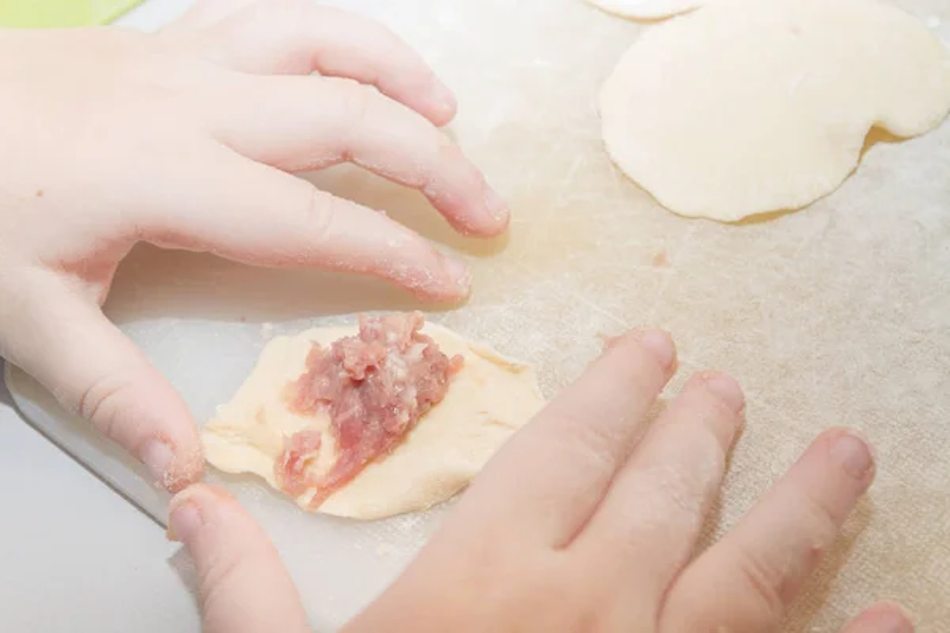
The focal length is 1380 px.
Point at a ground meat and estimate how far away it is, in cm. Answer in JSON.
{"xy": [363, 399], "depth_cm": 32.4}
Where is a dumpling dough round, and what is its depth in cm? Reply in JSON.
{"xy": [414, 459], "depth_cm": 32.5}
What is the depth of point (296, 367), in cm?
34.0
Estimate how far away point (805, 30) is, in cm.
39.4
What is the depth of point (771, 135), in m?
0.374
